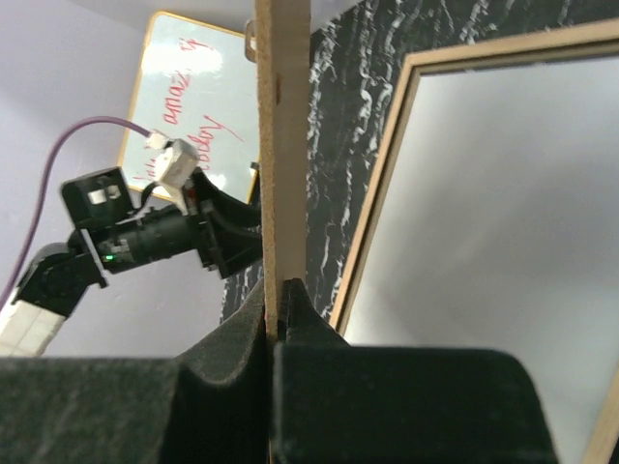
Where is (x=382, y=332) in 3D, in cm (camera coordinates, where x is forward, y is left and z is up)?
(52.1, -9.0, -12.4)

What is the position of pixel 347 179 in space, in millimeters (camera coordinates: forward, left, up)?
(627, -56, 78)

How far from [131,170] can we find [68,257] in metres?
0.43

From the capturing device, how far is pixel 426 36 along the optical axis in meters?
0.55

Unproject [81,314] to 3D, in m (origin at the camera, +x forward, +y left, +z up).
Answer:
(0.808, 0.447, -0.163)

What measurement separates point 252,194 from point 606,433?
2.246 feet

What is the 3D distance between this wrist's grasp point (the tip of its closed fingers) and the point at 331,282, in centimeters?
47.7

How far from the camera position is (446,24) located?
522 millimetres

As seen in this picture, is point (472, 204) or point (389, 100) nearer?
point (472, 204)

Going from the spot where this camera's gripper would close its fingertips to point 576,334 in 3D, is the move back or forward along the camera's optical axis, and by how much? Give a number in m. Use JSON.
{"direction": "forward", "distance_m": 0.198}

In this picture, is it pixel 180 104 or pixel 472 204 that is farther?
pixel 180 104

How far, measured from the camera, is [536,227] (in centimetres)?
38.9

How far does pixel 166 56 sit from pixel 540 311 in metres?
0.76

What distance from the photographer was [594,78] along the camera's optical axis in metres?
0.37

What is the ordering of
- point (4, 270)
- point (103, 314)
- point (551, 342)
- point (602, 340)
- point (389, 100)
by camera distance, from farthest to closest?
point (103, 314)
point (4, 270)
point (389, 100)
point (551, 342)
point (602, 340)

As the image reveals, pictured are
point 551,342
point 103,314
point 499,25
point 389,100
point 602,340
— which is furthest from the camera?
point 103,314

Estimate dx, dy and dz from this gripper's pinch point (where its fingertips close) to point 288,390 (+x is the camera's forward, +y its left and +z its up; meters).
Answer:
(-0.116, -0.009, 0.007)

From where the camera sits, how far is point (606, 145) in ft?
1.16

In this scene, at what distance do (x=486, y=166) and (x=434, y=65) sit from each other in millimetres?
162

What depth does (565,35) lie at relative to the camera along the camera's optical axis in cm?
39.3

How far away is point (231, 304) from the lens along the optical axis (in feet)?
2.89

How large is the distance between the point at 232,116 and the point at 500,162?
21.33 inches

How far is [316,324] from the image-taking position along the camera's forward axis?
96 millimetres

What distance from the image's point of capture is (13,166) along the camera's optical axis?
74.8cm

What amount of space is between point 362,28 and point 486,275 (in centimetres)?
44.7

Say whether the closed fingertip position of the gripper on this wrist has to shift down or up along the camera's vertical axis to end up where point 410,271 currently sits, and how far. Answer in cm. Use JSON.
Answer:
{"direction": "down", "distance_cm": 2.8}

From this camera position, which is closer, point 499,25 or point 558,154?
point 558,154
